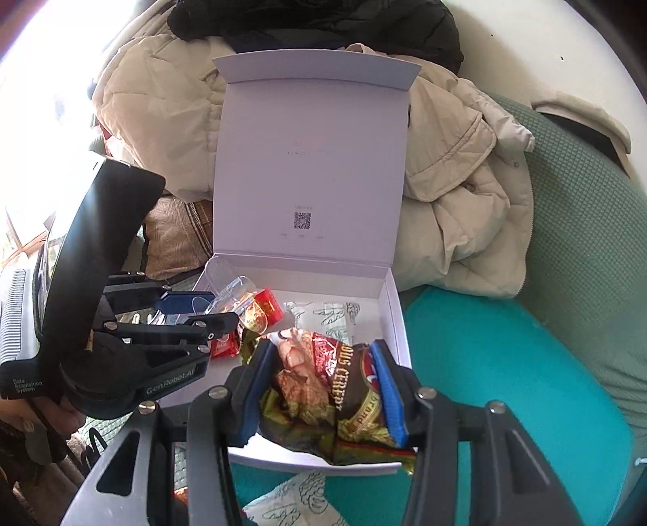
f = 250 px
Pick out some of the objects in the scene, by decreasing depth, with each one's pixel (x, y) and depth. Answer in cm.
1. red candy wrapper: [265, 298]; 28.6 cm
2. beige jacket: [465, 226]; 28.0 cm
3. white cardboard box: [309, 181]; 26.4 cm

